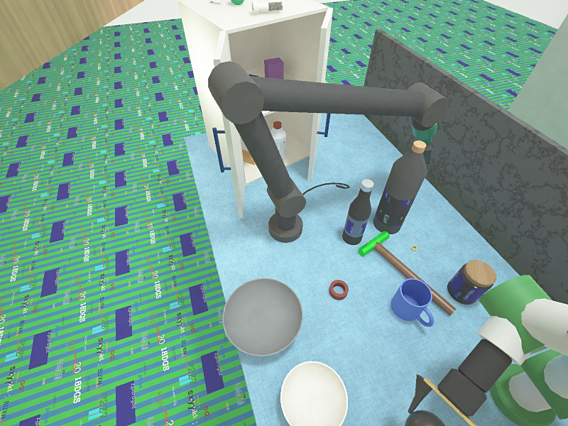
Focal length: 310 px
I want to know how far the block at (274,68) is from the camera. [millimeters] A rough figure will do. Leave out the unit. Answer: 1044
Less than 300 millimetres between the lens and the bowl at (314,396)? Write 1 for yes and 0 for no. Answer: 0
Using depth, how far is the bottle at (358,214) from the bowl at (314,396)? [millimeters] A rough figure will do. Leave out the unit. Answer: 448
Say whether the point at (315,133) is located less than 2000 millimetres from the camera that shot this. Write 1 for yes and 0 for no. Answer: 1
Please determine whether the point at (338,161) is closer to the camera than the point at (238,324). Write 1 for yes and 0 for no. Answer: 0
